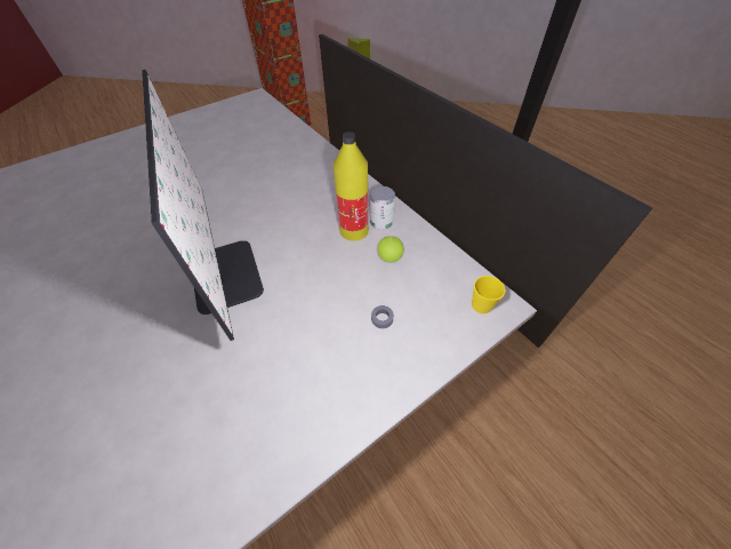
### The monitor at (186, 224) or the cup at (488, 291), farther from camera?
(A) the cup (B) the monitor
A

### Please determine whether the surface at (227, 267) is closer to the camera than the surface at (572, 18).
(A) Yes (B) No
A

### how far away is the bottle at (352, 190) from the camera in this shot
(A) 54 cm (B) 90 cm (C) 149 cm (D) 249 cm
B

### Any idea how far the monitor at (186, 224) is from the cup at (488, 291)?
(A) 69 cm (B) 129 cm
A

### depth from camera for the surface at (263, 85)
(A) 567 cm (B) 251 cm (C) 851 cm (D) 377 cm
B

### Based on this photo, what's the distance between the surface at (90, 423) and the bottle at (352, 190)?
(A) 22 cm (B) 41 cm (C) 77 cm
C

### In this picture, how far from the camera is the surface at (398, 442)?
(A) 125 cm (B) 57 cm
A

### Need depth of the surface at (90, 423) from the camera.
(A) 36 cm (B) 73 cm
B

